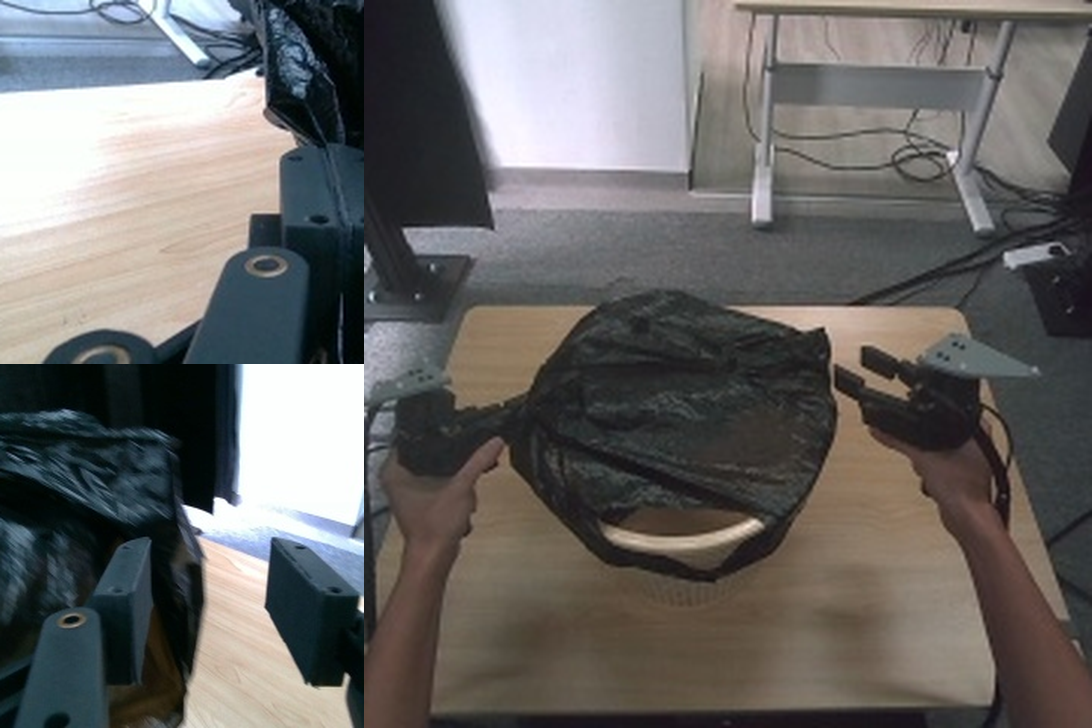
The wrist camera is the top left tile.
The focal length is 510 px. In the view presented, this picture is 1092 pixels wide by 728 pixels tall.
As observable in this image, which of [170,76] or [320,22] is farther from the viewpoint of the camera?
[170,76]

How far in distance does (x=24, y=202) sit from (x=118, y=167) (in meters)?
0.082

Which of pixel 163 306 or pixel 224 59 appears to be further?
pixel 224 59

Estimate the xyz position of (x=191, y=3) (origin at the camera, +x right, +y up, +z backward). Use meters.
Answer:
(0.054, 0.794, -2.345)

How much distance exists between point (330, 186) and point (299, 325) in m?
0.040

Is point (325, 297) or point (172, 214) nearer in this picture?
point (325, 297)

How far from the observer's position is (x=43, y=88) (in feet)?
5.274

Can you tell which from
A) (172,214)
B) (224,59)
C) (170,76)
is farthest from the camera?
(224,59)

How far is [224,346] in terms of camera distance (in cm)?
6.0

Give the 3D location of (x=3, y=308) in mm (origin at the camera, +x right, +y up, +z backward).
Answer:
(-100, -74, -319)

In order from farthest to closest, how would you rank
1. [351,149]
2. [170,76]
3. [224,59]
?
[224,59] > [170,76] > [351,149]

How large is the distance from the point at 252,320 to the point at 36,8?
2077 millimetres

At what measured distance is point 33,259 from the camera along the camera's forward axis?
1.152 ft

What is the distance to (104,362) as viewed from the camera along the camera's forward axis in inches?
2.48

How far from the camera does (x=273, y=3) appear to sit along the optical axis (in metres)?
0.128

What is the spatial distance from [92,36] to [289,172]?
1919 mm

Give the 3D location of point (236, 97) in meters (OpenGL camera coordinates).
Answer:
(0.062, 0.095, -0.577)

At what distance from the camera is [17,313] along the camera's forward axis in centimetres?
31.8

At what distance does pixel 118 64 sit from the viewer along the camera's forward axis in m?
1.815

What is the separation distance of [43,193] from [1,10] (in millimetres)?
1686

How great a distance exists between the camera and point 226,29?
2262mm

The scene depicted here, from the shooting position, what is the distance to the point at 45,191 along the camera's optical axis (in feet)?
1.314

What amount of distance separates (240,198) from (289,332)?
383mm
